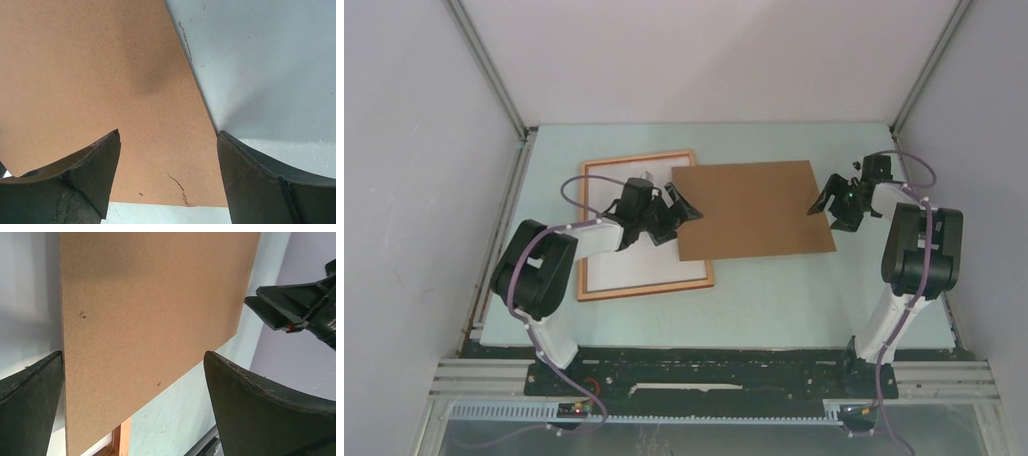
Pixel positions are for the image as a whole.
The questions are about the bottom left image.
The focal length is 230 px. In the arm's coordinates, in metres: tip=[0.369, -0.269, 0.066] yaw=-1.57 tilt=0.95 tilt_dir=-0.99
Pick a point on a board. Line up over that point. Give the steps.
Board: pixel (153, 290)
Going straight down, the gripper lands at: (99, 339)
Gap right in the image ≈ 0.068 m
Gap up in the image ≈ 0.023 m
Image right, in the arm's axes = (cos(yaw), sin(yaw)) = (cos(-1.57), sin(-1.57)) = (0.001, -1.000)
Image up, in the arm's axes = (-sin(yaw), cos(yaw)) = (1.000, 0.001)
Move = gap right × image right + gap up × image up = 0.068 × (0.001, -1.000) + 0.023 × (1.000, 0.001) = (0.023, -0.068) m
New position = tip + move = (0.369, -0.269) + (0.023, -0.068) = (0.392, -0.337) m
Distance to move = √(0.023² + (-0.068)²) = 0.072 m
Lined up before moving (within 0.02 m)? 0.072 ≥ 0.02, so no
